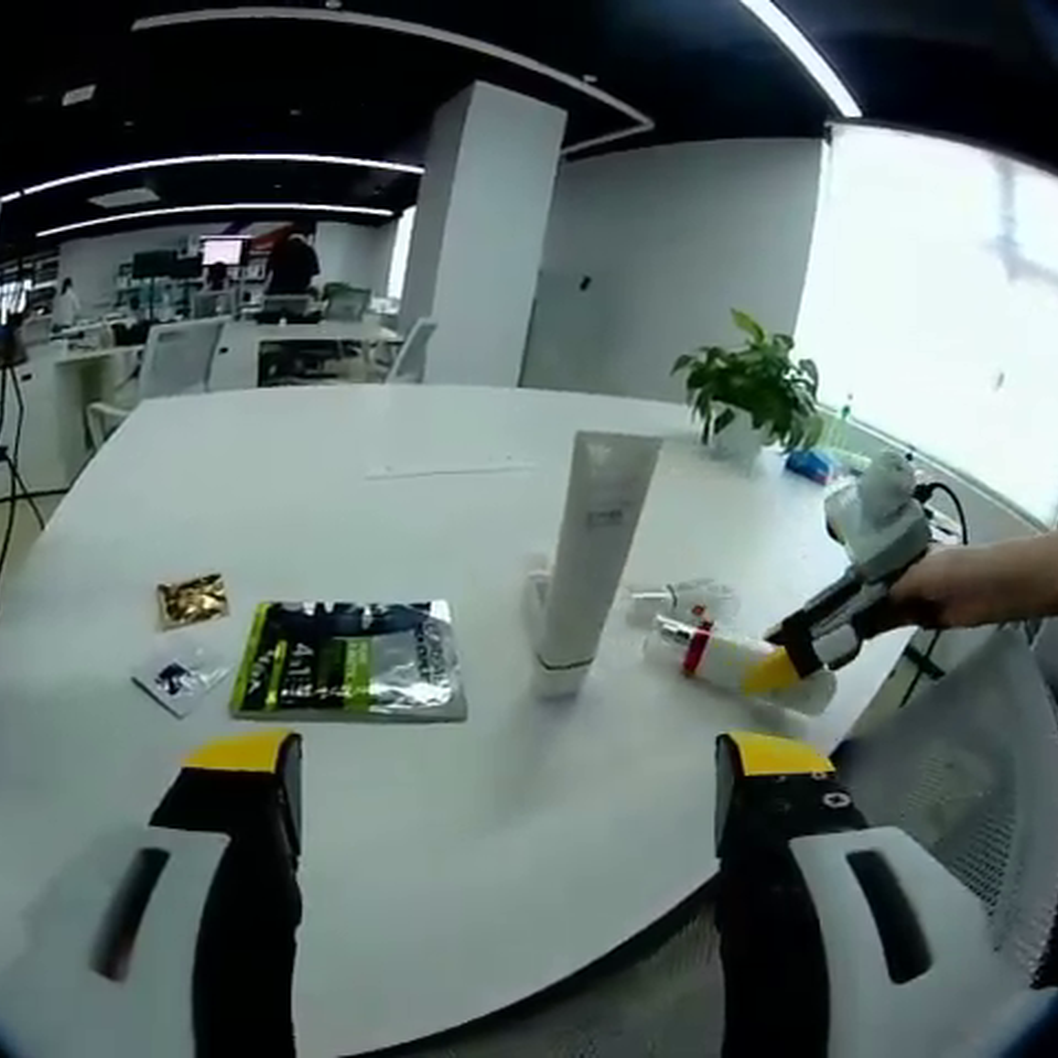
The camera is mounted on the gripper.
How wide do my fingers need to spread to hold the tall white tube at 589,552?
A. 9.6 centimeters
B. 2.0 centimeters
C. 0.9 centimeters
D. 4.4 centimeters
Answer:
D
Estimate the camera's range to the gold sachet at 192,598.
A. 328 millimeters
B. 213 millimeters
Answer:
A
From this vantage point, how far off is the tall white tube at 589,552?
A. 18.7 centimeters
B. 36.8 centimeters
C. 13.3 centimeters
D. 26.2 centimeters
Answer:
D
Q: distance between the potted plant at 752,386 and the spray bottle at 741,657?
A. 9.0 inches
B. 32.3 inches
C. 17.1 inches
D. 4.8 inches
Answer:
B
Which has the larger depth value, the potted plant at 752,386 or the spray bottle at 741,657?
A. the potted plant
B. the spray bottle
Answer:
A
